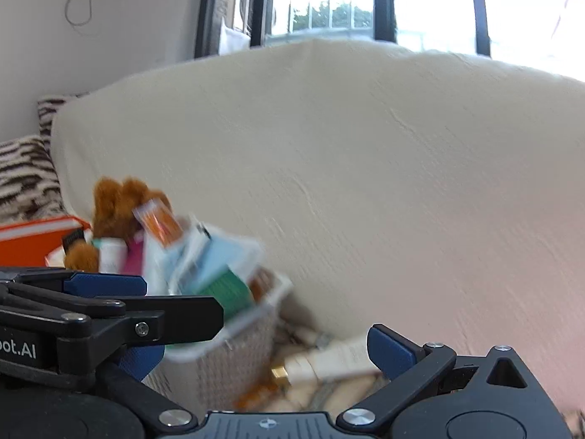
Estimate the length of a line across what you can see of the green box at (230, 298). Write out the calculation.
Actual size: about 4.4 cm
Edge pixels: (213, 280), (242, 310)
Apparent size = sqrt((242 - 213)^2 + (310 - 280)^2) = 42 px
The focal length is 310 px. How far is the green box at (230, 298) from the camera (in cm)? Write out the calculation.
Distance = focal length * actual size / apparent size = 310 * 4.4 / 42 = 32.5 cm
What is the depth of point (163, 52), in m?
1.165
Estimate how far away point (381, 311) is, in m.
0.420
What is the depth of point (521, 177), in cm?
28.7
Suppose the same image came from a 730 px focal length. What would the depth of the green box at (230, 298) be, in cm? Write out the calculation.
Distance = focal length * actual size / apparent size = 730 * 4.4 / 42 = 76.5 cm
